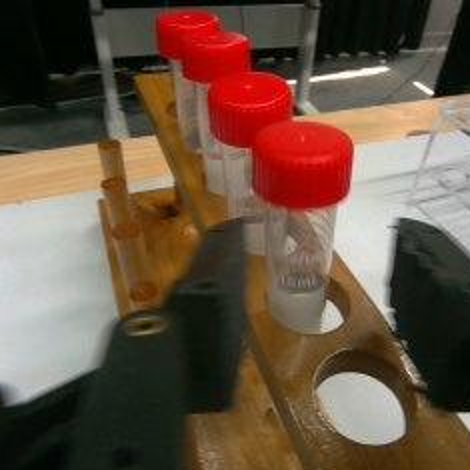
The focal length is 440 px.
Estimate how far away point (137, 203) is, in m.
0.255
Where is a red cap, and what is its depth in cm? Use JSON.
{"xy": [303, 149], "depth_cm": 8.3}
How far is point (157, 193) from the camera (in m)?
0.263
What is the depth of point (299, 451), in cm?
9.1
